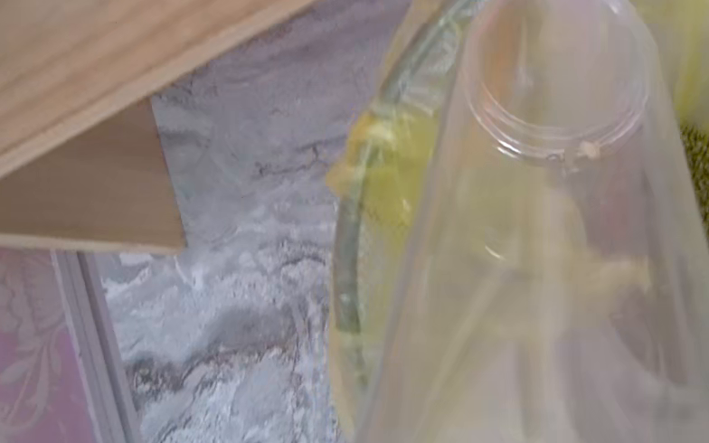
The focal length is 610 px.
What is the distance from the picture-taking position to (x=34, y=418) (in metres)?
0.642

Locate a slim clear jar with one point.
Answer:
(563,277)

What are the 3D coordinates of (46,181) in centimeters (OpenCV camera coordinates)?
(-19.8, -3.0, 50.5)

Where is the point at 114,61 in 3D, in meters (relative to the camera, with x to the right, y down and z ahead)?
(-0.114, -0.078, 0.356)

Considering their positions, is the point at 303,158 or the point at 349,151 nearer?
the point at 349,151

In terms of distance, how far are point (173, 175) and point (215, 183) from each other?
0.044m

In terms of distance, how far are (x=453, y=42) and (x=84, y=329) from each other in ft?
1.860

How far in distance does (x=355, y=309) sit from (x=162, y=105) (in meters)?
0.461

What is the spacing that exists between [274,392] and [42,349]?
245 mm

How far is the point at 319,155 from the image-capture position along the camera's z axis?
0.547 m

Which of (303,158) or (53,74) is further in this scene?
(303,158)

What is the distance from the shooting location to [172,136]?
61.9 cm

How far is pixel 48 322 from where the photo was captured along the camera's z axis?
69.0 cm

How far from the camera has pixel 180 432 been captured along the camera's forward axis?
1.899ft

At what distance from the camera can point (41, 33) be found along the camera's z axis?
37.9 centimetres

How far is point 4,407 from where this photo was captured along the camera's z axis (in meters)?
0.627

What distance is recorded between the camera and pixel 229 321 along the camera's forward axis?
0.570 meters
